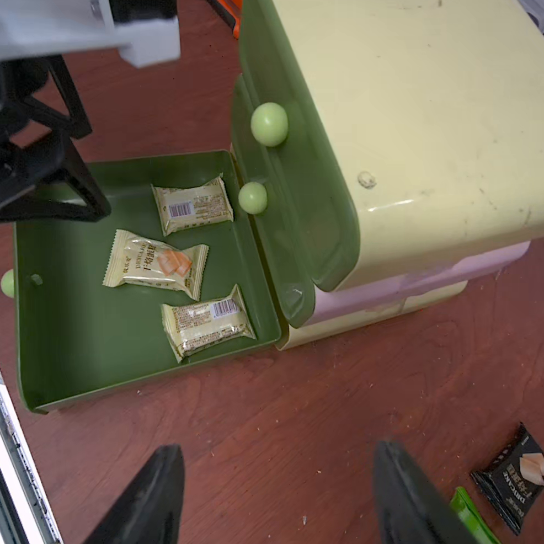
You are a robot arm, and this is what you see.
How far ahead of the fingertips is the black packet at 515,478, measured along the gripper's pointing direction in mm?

167 millimeters

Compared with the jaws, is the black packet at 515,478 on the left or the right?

right

